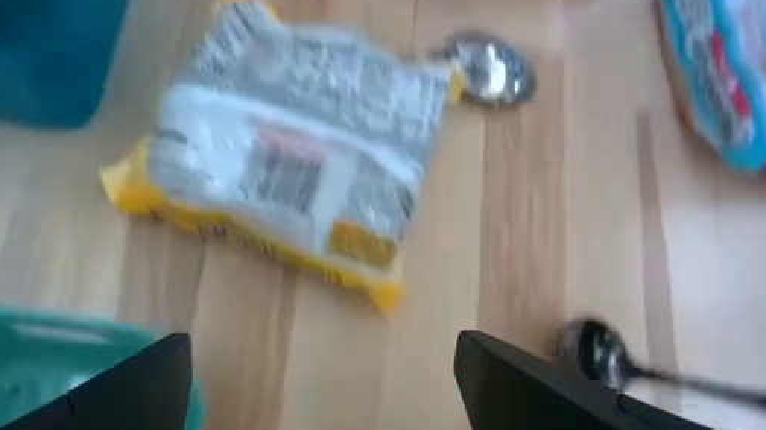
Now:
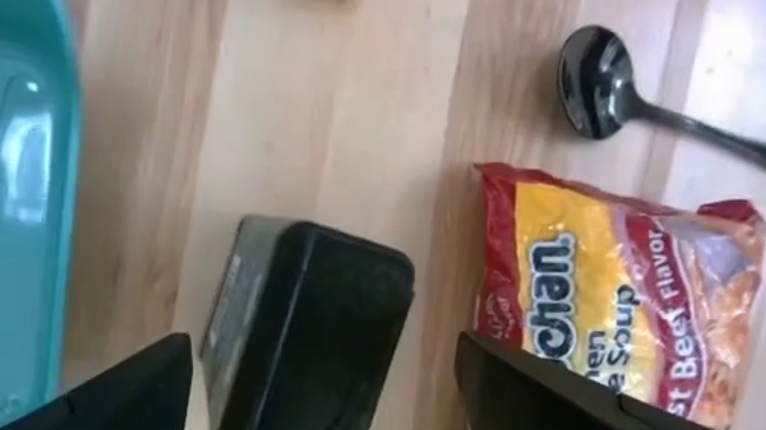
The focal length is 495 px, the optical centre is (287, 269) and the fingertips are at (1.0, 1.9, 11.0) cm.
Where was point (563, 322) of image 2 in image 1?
out of view
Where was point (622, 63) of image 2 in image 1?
[611, 341]
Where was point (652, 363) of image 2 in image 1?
out of view
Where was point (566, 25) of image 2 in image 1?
[558, 308]
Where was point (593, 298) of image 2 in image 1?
out of view
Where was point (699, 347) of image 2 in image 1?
out of view
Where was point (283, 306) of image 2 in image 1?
out of view
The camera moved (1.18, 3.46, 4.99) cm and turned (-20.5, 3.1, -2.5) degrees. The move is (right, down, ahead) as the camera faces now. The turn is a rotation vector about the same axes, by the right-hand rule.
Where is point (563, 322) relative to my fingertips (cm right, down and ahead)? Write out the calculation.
Match in image 1: out of view, so can't triangulate
Depth ≈ 16.4 cm
Right of the camera = (x - centre x) · depth / focal length = (563 - 287) · 16.4 / 495 = 9.1 cm
Down from the camera = (y - centre y) · depth / focal length = (322 - 269) · 16.4 / 495 = 1.8 cm
From the fingertips = (right, down, depth) - fingertips = (9.1, 1.8, 16.4) - (1.0, 1.9, 11.0) = (8.1, -0.1, 5.4) cm
Between the fingers? no
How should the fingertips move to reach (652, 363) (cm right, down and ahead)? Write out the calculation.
Match in image 1: out of view, so can't triangulate
Depth ≈ 16.5 cm
Right of the camera ≈ 12.4 cm
Down from the camera ≈ 3.2 cm
From the fingertips = (right, down, depth) - fingertips = (12.4, 3.2, 16.5) - (1.0, 1.9, 11.0) = (11.4, 1.3, 5.5) cm
Between the fingers? no
